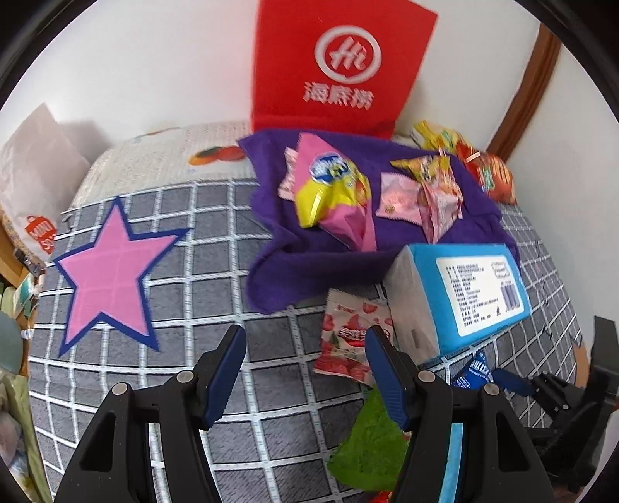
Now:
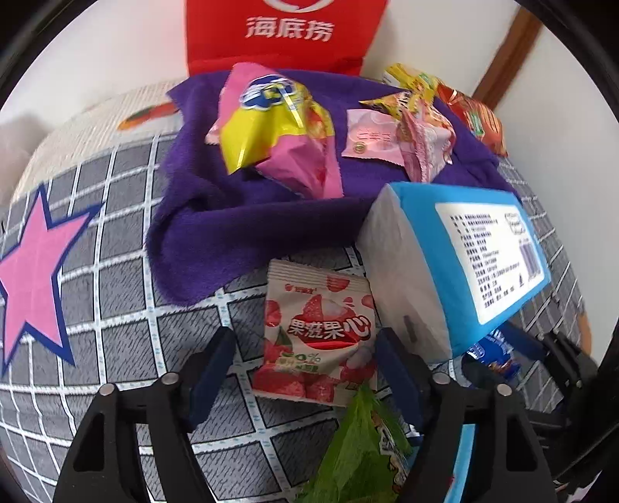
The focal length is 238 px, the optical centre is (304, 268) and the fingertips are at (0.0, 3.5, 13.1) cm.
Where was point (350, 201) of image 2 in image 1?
[381, 254]
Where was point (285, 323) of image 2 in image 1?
[336, 329]
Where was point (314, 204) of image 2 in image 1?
[360, 255]
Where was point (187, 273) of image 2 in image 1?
[271, 293]
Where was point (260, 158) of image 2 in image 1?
[322, 217]
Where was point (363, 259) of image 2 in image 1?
[387, 293]
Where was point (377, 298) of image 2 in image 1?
[395, 319]
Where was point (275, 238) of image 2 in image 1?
[330, 274]
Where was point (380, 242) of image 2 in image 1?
[400, 282]
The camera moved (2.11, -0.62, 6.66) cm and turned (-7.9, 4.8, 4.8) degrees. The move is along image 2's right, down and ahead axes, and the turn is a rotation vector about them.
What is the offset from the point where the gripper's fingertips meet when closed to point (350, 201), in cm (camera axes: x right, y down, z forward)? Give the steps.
In image 1: (381, 254)
Lens distortion: too large to triangulate
Depth ≈ 12.1 cm
Right of the camera ≈ 2.4 cm
Down from the camera ≈ -3.6 cm
Offset = (right, down, depth) - fingertips = (2.4, -3.6, 12.1) - (0.0, 3.5, 13.1) = (2.4, -7.1, -1.0) cm
Between the fingers? no
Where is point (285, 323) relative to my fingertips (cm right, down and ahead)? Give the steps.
In image 1: (336, 329)
Lens distortion: small
Without the rotation = (336, 329) rotated by (7.9, -4.8, -4.8) degrees = (319, 293)
Parallax in x = 319 - 285 = 34 px
Pixels from centre = 319 - 304 = 15 px
Depth = (focal length × move right - pixels from centre × move ahead) / parallax = (238 × 2.11 - 15 × 6.66) / 34 = (502.18 - 99.9) / 34 = 402.28 / 34 = 11.8 cm
Right of the camera = (x - centre x) × depth / focal length = (285 - 304) × 11.8 / 238 = -0.9 cm
Down from the camera = (y - centre y) × depth / focal length = (323 - 268) × 11.8 / 238 = 2.7 cm
Offset = (right, down, depth) - fingertips = (-0.9, 2.7, 11.8) - (0.0, 3.5, 13.1) = (-0.9, -0.8, -1.3) cm
Between the fingers? maybe
